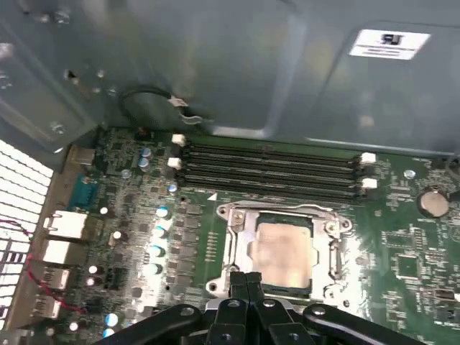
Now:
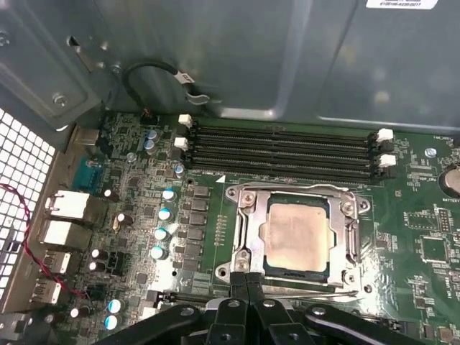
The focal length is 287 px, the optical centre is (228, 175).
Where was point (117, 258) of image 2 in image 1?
[113, 274]
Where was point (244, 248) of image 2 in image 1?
[233, 264]
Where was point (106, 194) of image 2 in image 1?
[103, 211]
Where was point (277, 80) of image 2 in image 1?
[267, 106]
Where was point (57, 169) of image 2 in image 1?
[55, 190]
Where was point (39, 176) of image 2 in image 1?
[38, 198]
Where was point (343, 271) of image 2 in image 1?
[325, 287]
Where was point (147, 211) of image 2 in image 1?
[142, 227]
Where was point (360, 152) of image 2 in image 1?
[344, 173]
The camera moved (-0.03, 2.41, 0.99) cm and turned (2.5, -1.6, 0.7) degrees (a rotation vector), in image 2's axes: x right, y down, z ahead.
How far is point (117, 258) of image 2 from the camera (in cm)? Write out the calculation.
Match in image 1: (113, 274)
Lens distortion: small
Corrected for the turn = (113, 274) rotated by (-2.5, 1.6, -0.7) degrees = (122, 288)
Disparity in y = 288 − 258 = 30 px
Pixels from centre = 288 − 175 = 113 px
Depth = (focal length × move down − pixels from centre × move ahead) ÷ disparity = (287 × 2.41 − 113 × 0.99) ÷ 30 = (691.67 − 111.87) ÷ 30 = 579.8 ÷ 30 = 19.3 cm
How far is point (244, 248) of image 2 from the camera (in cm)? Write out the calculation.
Match in image 1: (233, 264)
Lens distortion: small
Corrected for the turn = (233, 264) rotated by (-2.5, 1.6, -0.7) degrees = (242, 278)
Disparity in y = 278 − 248 = 30 px
Pixels from centre = 278 − 175 = 103 px
Depth = (focal length × move down − pixels from centre × move ahead) ÷ disparity = (287 × 2.41 − 103 × 0.99) ÷ 30 = (691.67 − 101.97) ÷ 30 = 589.7 ÷ 30 = 19.7 cm
